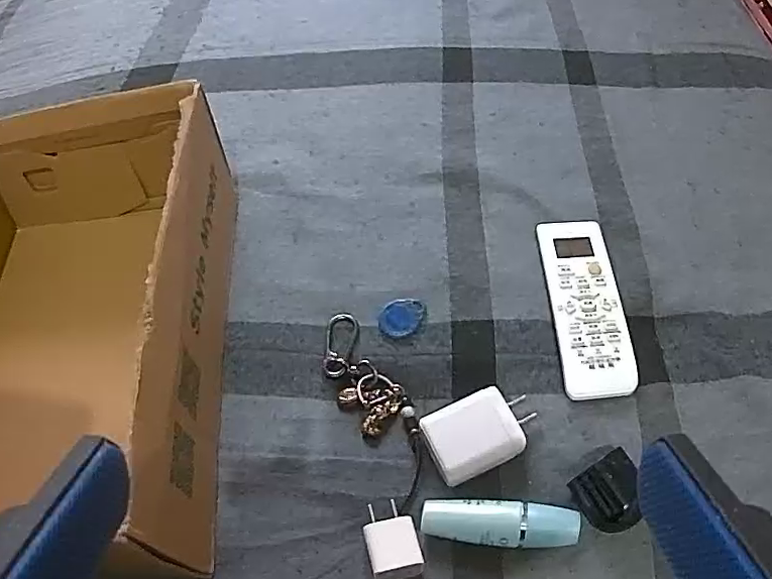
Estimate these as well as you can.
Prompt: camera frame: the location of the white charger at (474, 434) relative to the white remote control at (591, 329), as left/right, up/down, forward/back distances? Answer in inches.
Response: left: 3.2, down: 2.1, back: 1.6

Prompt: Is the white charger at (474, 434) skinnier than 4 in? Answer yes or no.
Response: yes

